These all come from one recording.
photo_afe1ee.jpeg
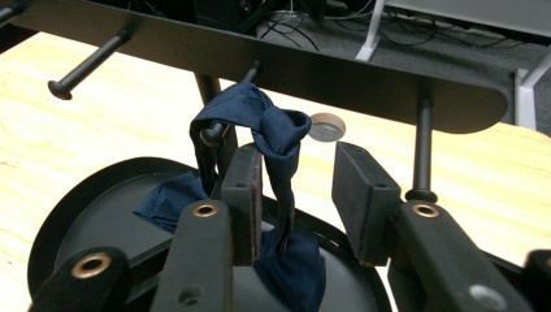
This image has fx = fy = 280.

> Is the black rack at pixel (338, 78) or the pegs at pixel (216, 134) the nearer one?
the pegs
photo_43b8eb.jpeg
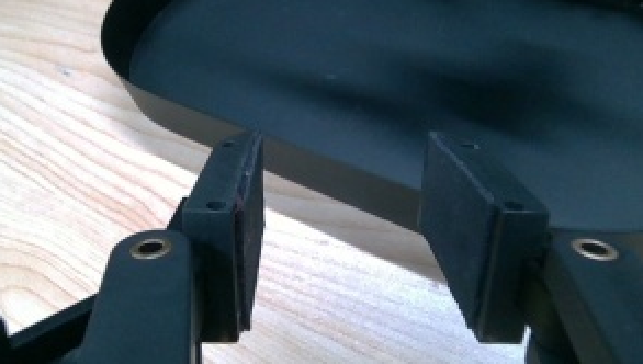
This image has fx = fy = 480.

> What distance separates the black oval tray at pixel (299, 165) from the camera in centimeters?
The depth is 18.0 cm.
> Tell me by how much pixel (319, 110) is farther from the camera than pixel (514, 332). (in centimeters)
Around 13.0 cm, I think.
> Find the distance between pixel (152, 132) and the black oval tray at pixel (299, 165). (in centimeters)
8.9 cm
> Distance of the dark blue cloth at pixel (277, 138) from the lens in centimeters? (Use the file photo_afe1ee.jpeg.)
It's about 9.0 cm away.
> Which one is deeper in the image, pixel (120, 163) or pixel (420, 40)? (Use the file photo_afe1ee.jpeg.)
The farther one is pixel (420, 40).
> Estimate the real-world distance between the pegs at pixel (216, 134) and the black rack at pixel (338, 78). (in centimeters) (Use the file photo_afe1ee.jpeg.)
Looks like 5.3 cm.
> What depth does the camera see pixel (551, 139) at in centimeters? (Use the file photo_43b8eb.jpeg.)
Approximately 18.5 cm.
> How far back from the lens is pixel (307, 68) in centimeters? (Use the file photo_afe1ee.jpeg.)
Looks like 10.7 cm.
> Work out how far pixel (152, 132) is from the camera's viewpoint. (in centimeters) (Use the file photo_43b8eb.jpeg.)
Roughly 22.7 cm.
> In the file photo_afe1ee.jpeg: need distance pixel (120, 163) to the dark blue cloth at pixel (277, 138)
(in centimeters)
roughly 24.5 cm
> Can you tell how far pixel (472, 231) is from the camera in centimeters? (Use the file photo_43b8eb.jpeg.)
8.3 cm or so.
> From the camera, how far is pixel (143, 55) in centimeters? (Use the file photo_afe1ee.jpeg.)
Around 13.3 cm.
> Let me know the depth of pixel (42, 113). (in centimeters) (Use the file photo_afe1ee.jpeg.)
Approximately 37.4 cm.
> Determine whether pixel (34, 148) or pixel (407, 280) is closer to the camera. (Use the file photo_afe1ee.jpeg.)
Pixel (407, 280) is nearer the lens.
